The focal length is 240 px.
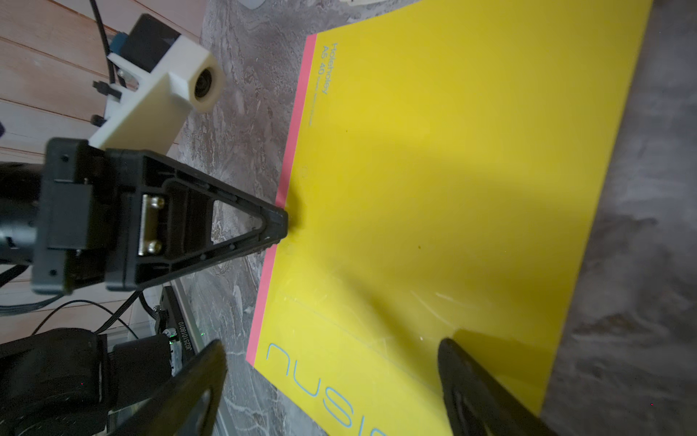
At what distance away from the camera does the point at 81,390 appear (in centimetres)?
20.5

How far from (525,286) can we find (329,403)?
0.391ft

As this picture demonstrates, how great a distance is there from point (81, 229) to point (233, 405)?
7.60 inches

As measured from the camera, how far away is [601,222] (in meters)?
0.073

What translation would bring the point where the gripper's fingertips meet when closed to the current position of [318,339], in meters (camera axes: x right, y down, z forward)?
(-0.010, 0.020, 0.054)

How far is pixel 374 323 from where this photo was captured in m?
0.124

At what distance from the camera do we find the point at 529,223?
0.278 ft

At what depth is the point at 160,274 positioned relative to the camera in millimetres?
124

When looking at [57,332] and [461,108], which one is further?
[57,332]

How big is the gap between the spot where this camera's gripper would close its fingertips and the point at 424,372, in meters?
0.042

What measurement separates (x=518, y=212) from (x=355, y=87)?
10.3cm

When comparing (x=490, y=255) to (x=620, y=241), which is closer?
(x=620, y=241)

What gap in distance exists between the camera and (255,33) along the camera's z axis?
0.234 metres

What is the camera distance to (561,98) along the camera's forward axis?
0.266 feet

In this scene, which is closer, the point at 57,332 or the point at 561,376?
the point at 561,376

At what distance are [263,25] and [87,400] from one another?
13.55 inches

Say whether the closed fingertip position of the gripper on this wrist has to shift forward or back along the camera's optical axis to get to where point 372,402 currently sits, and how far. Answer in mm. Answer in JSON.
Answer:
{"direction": "forward", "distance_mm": 27}

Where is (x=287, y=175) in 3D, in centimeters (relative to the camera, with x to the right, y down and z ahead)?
(-3.5, -2.8, 18.2)

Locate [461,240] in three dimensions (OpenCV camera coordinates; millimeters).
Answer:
(52, 10, 99)

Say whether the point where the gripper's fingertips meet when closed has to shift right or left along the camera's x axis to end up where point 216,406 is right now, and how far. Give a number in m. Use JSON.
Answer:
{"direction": "left", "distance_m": 0.042}

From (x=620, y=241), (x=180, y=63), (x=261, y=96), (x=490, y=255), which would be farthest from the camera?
(x=261, y=96)

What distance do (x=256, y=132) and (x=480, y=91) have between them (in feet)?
0.588

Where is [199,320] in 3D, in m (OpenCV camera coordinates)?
(-0.156, 0.113, 0.282)

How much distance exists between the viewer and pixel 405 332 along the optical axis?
112 mm

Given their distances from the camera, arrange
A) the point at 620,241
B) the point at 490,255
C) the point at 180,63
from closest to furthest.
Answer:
the point at 620,241, the point at 490,255, the point at 180,63

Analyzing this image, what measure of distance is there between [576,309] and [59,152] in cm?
19.5

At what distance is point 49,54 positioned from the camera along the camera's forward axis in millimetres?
328
